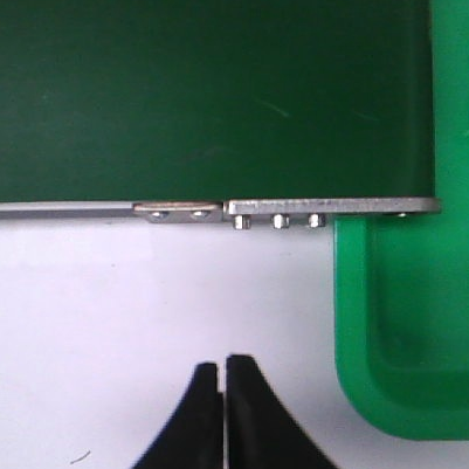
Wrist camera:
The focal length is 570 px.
Whether the bright green plastic tray near (466, 307) is to the gripper's right.

Yes

In the direction the gripper is pointing, how far off is the bright green plastic tray near (466, 307)?

15.5cm

